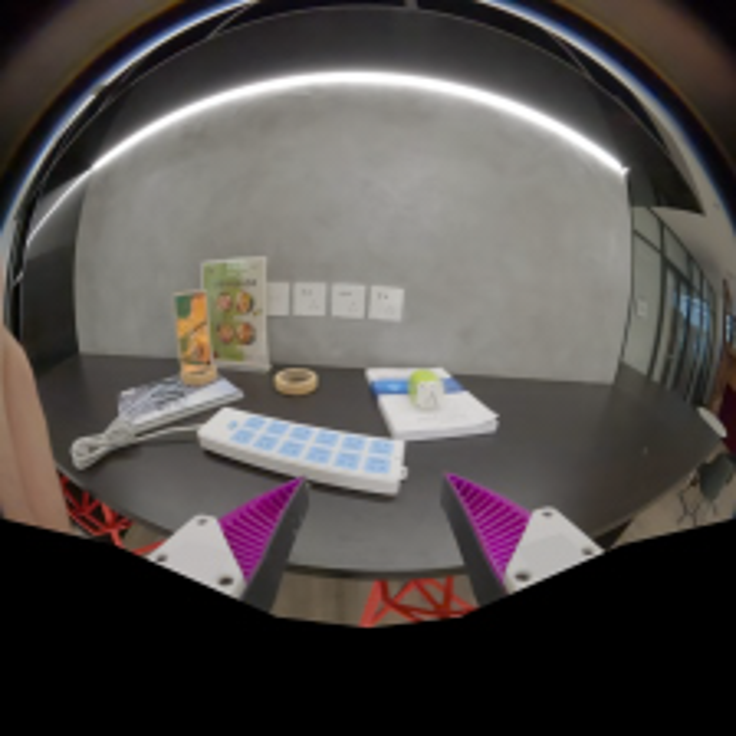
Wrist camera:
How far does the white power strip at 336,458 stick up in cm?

4.1 centimeters

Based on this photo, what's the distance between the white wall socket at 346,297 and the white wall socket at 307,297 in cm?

12.0 centimeters

